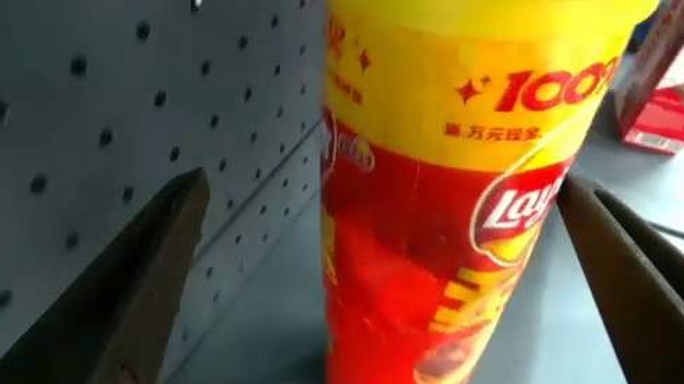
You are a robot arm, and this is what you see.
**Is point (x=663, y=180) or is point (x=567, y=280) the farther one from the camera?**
Point (x=663, y=180) is deeper.

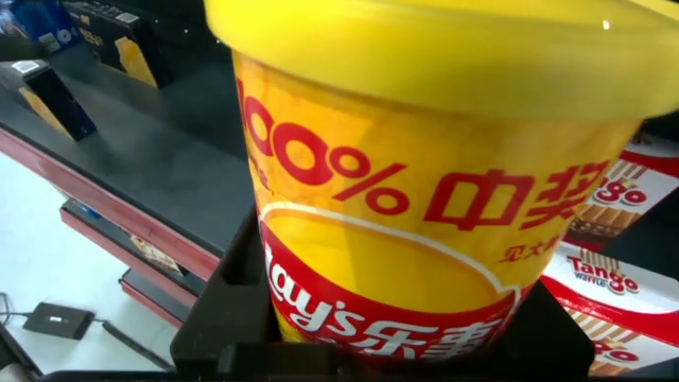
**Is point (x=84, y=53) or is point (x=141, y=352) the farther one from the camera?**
Point (x=141, y=352) is deeper.

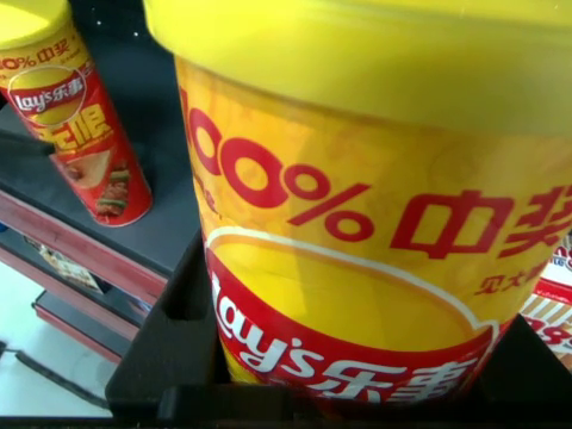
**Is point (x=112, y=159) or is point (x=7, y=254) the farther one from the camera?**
Point (x=7, y=254) is deeper.

